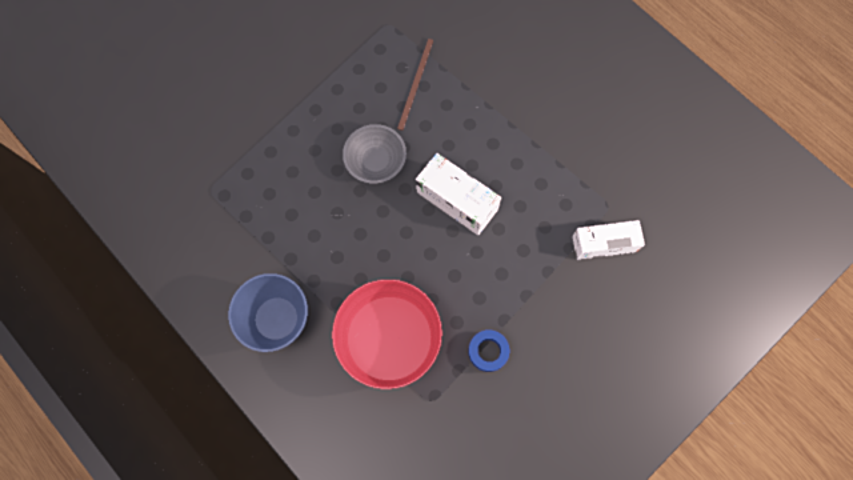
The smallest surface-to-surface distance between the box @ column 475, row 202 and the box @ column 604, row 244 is 114 mm.
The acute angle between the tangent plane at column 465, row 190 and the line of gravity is 90°.
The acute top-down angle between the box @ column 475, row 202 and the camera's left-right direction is 37°.
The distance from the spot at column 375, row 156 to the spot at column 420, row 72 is 154 mm.
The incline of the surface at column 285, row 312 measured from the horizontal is 1°.
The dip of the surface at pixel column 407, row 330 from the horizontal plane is 0°.
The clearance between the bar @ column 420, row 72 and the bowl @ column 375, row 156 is 22 mm.
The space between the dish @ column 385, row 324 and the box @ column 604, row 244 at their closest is 216 mm.
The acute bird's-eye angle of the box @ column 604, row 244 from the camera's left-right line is 7°.
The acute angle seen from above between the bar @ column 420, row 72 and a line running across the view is 73°.
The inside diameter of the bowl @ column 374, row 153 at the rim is 84 mm.
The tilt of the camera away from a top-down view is 16°.
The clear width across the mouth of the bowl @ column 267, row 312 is 99 mm.
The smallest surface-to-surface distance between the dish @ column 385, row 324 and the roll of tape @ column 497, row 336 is 43 mm.
